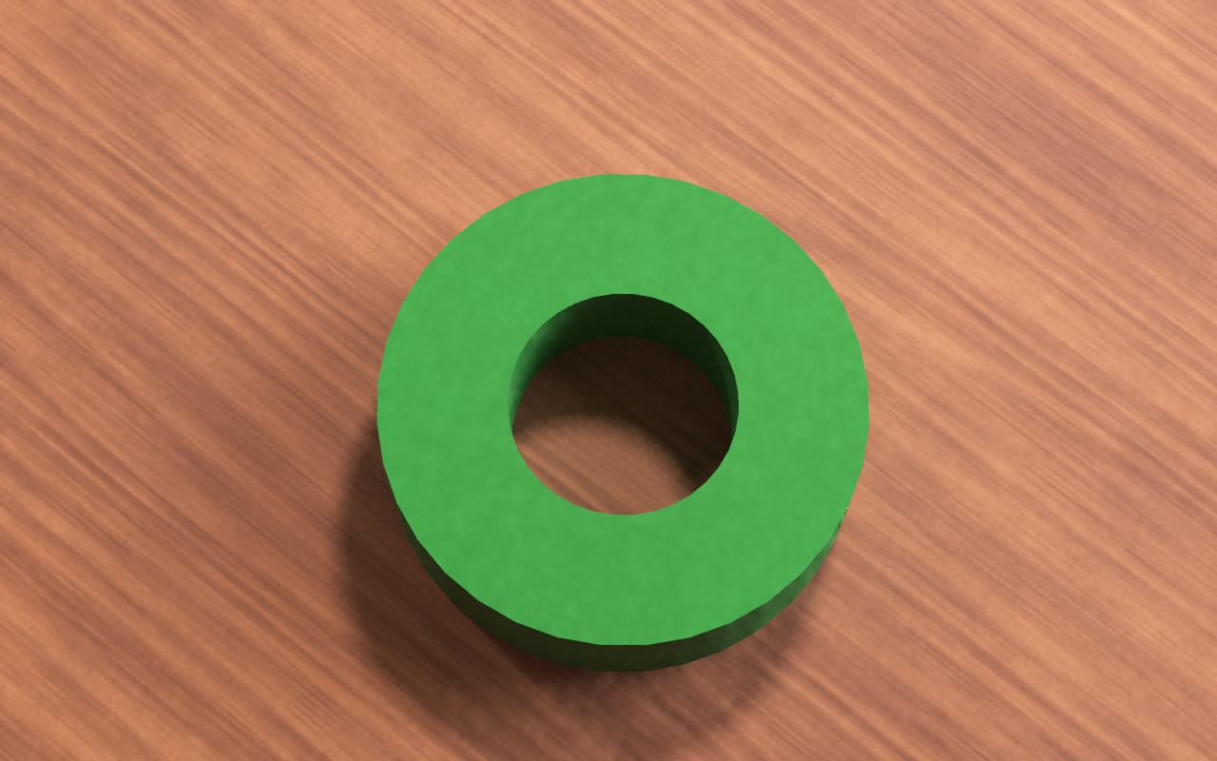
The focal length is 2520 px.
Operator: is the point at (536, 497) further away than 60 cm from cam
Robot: no
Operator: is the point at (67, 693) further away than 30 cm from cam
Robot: yes
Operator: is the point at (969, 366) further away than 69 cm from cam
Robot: no
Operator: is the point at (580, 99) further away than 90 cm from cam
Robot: no
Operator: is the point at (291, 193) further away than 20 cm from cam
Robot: yes
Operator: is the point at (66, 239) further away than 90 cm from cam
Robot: no
